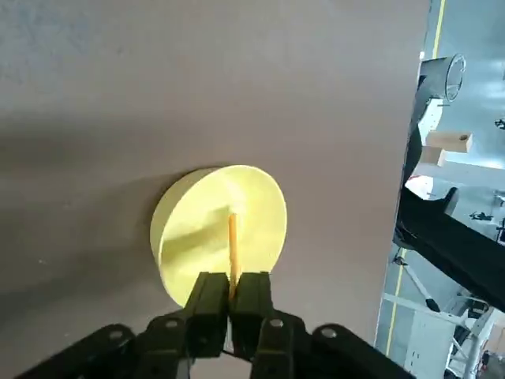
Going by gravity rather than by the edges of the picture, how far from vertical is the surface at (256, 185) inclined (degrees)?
17

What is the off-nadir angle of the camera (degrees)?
43

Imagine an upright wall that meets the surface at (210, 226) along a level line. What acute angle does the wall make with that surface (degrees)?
88

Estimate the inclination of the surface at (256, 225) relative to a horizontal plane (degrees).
72

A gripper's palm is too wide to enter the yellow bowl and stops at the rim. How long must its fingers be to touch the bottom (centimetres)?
4

